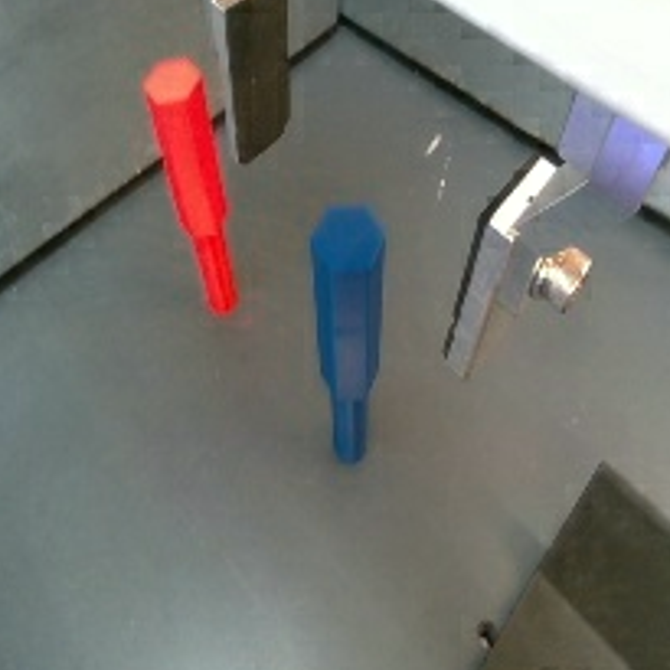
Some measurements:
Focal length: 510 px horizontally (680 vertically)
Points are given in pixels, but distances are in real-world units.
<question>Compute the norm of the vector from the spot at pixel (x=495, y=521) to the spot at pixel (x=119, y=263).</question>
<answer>22.4 centimetres.</answer>
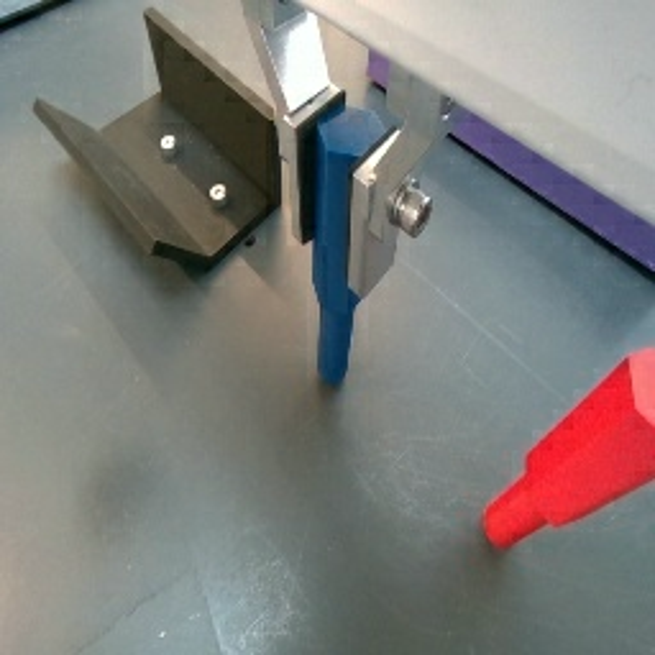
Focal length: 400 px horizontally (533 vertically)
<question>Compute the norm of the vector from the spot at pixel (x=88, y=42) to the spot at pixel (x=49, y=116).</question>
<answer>13.6 centimetres.</answer>
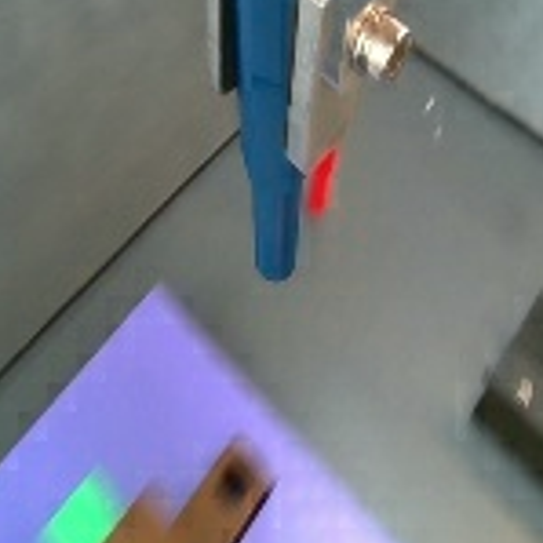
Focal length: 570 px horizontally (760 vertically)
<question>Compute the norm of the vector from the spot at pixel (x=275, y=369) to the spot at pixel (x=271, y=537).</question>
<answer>12.0 centimetres.</answer>
